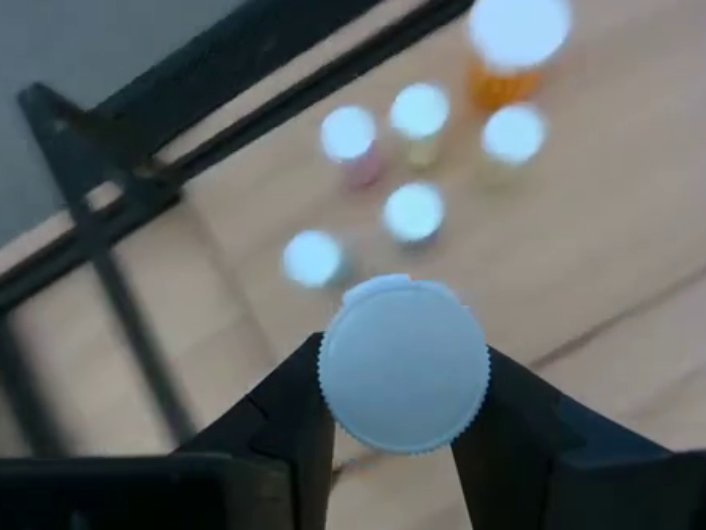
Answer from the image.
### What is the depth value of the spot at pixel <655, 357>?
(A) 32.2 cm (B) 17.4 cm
A

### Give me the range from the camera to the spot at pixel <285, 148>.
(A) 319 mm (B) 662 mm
A

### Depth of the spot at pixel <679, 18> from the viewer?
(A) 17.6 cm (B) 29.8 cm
B

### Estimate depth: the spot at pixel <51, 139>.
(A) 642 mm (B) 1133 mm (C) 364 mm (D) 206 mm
C

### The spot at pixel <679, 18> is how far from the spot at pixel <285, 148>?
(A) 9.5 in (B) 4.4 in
A

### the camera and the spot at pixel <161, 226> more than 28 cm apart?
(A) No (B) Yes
B

